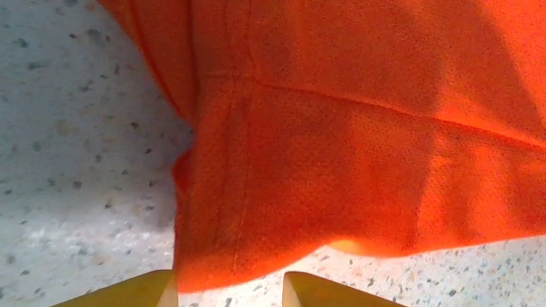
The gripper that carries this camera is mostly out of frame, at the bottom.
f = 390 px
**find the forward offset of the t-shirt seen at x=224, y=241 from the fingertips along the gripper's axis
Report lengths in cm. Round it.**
2 centimetres in the pointing direction.

